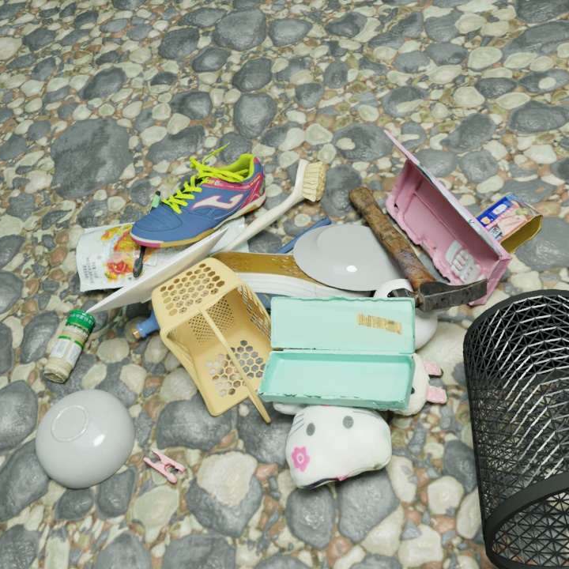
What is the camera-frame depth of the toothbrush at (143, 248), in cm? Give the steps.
Edge pixels: (157, 190), (135, 278)
Physical size across the line of sight ≈ 14.2 cm
Apparent size = √((157 − 135)² + (278 − 190)²) = 91 px
Focal length ≈ 730 px
Depth = focal length × physical size / apparent size = 730 × 14.2 / 91 = 113.9 cm
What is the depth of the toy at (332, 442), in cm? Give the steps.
Edge pixels: (284, 448), (392, 448)
Physical size across the line of sight ≈ 13.4 cm
Apparent size = 392 − 284 = 108 px
Depth = focal length × physical size / apparent size = 730 × 13.4 / 108 = 90.6 cm
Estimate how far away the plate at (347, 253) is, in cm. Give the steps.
Edge pixels: (293, 258), (390, 258)
Physical size across the line of sight ≈ 13.8 cm
Apparent size = 390 − 293 = 97 px
Depth = focal length × physical size / apparent size = 730 × 13.8 / 97 = 103.9 cm
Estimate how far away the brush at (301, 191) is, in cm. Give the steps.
Edge pixels: (306, 160), (222, 252)
Physical size across the line of sight ≈ 19.4 cm
Apparent size = √((306 − 222)² + (252 − 160)²) = 125 px
Depth = focal length × physical size / apparent size = 730 × 19.4 / 125 = 113.3 cm
